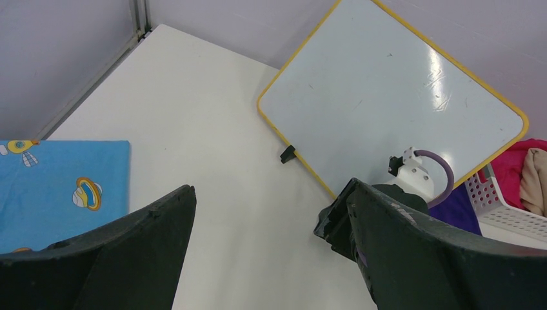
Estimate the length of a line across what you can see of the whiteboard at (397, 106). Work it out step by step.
True size ~ 27.4 cm
Endpoints: (329, 191), (443, 52)
Apparent size = sqrt((443 - 329)**2 + (191 - 52)**2) = 180 px
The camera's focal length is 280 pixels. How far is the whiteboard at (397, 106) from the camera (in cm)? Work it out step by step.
Depth = focal length * true size / apparent size = 280 * 27.4 / 180 = 42.6 cm
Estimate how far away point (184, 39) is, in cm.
64.3
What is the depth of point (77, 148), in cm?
42.1
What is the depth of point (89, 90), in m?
0.517
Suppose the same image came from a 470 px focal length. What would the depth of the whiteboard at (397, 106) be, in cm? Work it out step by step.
Depth = focal length * true size / apparent size = 470 * 27.4 / 180 = 71.5 cm
